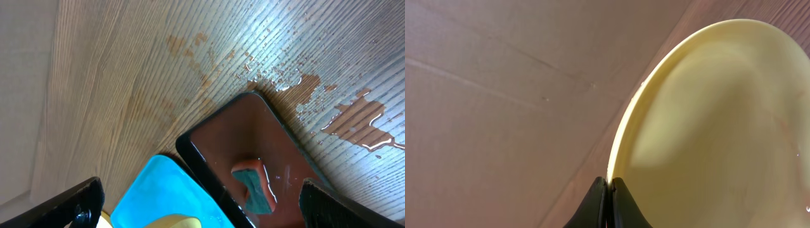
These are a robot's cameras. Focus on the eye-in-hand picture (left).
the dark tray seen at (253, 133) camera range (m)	0.339
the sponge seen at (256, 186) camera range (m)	0.340
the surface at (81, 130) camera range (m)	0.579
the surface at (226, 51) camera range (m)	0.318
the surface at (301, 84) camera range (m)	0.285
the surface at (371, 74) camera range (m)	0.246
